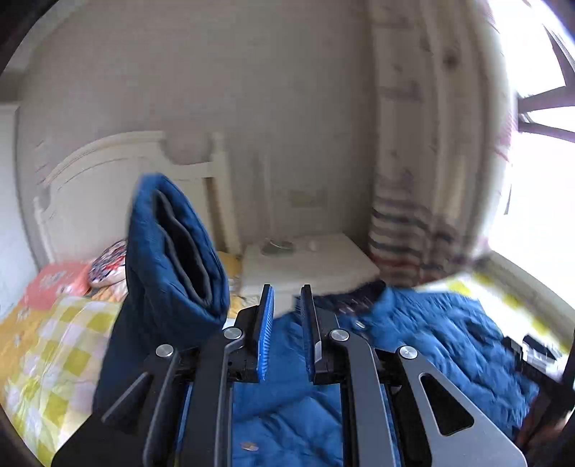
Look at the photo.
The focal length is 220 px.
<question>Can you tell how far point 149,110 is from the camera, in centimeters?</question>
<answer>80.0</answer>
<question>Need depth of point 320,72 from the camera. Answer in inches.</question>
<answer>33.0</answer>
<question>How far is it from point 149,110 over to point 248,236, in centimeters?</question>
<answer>84.4</answer>
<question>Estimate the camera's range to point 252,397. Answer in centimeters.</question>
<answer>24.4</answer>
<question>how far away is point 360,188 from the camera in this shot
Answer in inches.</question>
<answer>42.7</answer>
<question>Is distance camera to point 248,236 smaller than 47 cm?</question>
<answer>No.</answer>
